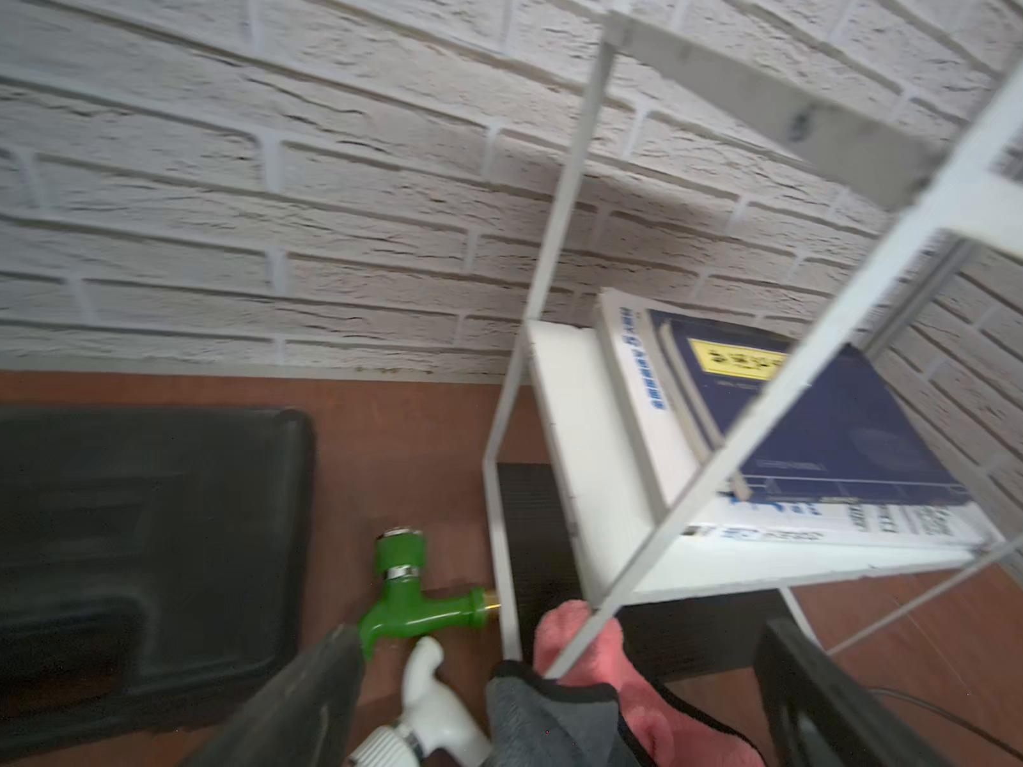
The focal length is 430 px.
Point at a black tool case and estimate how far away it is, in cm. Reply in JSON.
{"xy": [125, 544], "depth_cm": 23.3}
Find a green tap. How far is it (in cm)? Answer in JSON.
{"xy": [415, 608], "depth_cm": 29.8}
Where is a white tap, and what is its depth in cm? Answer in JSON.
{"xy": [433, 704], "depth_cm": 26.4}
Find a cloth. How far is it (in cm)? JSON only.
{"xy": [555, 716], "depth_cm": 20.5}
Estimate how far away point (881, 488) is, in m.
0.248
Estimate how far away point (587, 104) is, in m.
0.238
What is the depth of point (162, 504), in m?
0.252
